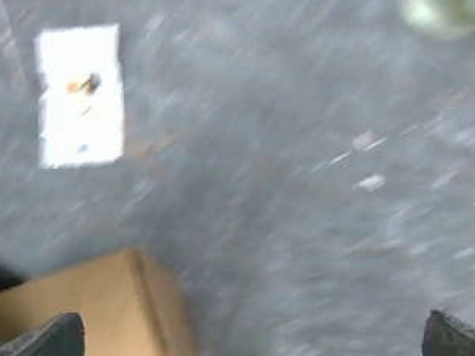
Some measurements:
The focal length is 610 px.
Query: Taking max over x of the image's centre point and the small white card at pixel (82,104), which would be picked, the centre or the object?
Result: the centre
Query: Which side edge of the image, right or left, would the small white card at pixel (82,104) reach if pushed sideways along the longest route out?
Result: right
